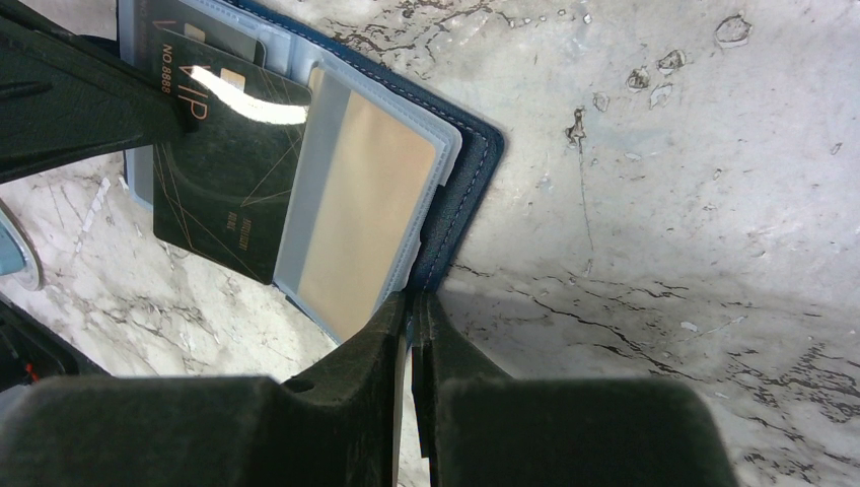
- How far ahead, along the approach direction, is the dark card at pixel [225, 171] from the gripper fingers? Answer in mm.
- Looks like 44 mm.
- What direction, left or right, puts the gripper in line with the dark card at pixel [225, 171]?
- From what I can see, left.
